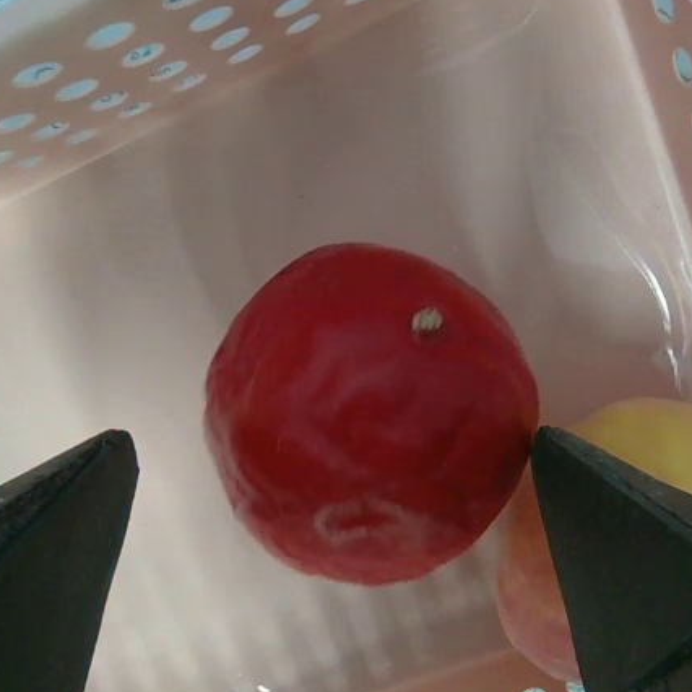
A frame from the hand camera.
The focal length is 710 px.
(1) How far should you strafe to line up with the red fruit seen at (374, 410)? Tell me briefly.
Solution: Maybe 0.8 cm right.
